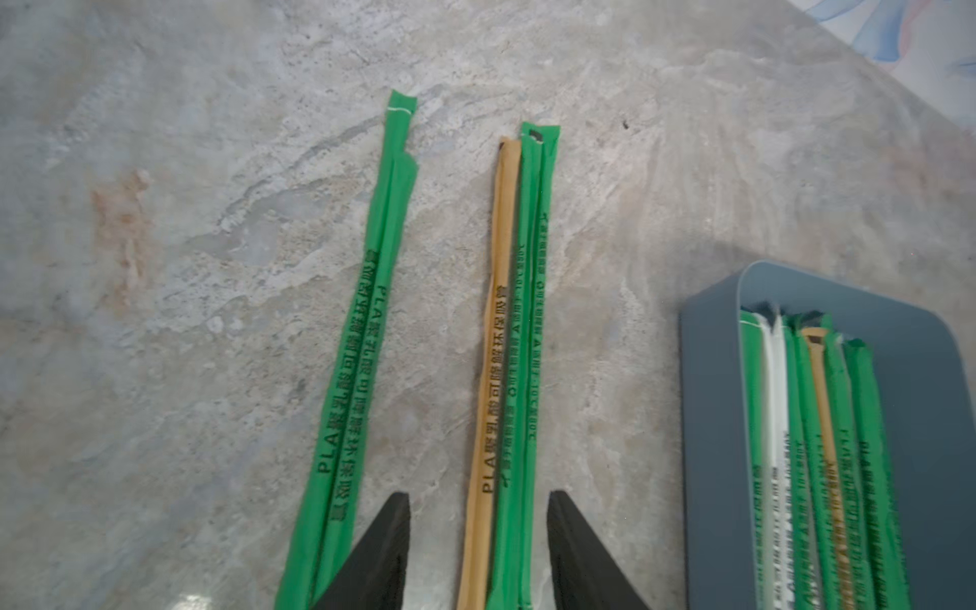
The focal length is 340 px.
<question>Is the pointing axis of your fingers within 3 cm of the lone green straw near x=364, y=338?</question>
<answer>no</answer>
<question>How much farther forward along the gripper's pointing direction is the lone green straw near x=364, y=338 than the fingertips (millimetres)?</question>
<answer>64 mm</answer>
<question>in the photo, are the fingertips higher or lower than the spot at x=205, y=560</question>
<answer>higher</answer>
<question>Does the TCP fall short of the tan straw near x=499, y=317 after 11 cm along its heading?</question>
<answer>no</answer>
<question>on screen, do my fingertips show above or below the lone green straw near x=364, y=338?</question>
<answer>below</answer>
